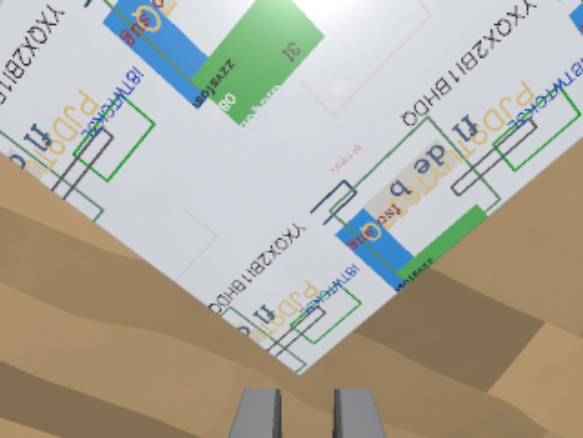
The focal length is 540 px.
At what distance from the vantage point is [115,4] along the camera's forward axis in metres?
0.14

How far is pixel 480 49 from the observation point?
0.483 feet

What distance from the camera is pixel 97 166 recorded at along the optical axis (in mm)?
156

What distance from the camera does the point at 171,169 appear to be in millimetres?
157

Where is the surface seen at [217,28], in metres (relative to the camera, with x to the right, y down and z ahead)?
(-0.019, -0.046, 0.144)

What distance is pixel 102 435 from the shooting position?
0.741 feet

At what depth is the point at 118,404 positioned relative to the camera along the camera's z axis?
8.66 inches

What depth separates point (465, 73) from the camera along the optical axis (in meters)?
0.15

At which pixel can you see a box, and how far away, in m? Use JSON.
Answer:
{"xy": [311, 66], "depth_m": 0.148}

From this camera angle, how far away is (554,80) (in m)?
0.15

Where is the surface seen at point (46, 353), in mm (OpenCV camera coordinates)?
(-97, 54, 209)
